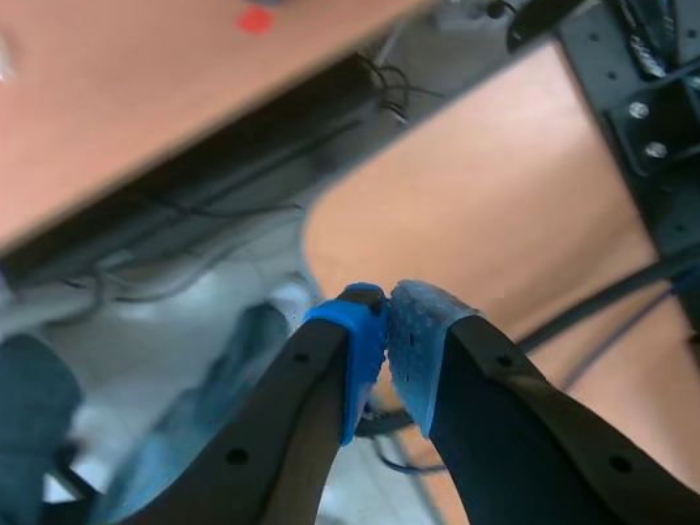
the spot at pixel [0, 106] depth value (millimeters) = 395
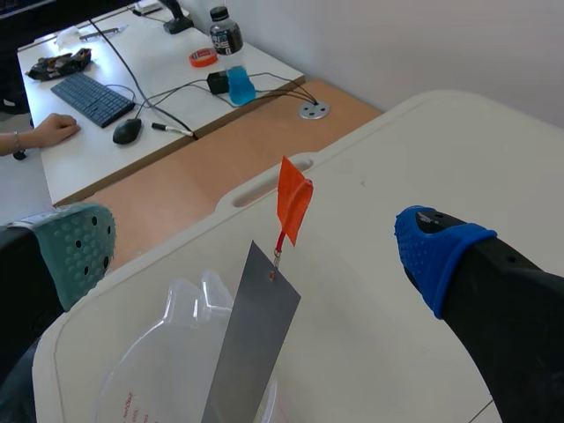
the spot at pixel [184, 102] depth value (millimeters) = 939
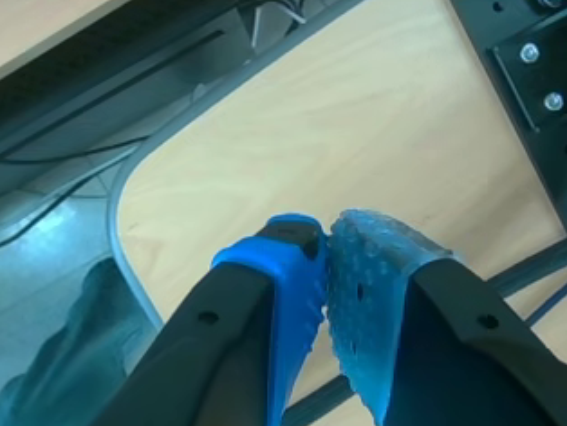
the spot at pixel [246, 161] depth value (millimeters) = 414
